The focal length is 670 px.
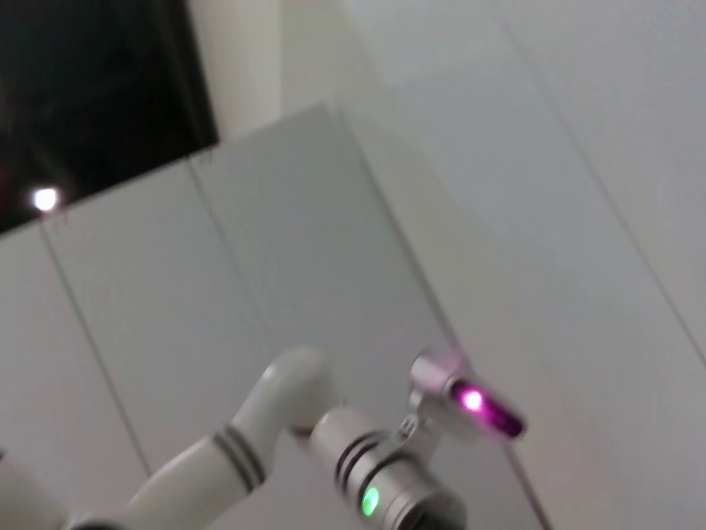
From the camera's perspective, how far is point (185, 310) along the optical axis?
1.452 m

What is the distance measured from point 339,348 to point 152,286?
425 millimetres

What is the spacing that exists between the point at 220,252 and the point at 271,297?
0.150 m

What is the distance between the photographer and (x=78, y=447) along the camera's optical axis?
4.671ft

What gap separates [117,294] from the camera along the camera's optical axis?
56.97 inches

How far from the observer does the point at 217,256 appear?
4.786 ft

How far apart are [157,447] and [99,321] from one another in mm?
294

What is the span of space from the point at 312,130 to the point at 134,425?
2.414ft

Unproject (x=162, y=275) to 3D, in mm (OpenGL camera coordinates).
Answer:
(-429, -18, -1454)

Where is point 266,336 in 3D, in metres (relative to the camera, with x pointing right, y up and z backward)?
(-0.205, -0.150, -1.452)

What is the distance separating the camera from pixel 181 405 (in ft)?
4.703

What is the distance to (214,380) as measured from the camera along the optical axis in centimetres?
144.1

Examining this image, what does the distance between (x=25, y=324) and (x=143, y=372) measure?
270 millimetres

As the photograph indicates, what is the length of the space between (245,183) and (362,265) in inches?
12.26

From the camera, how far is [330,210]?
1.461 metres

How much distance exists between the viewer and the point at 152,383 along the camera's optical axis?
4.707 feet

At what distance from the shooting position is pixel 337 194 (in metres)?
1.461

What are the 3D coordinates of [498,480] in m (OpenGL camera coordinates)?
(0.284, -0.442, -1.391)
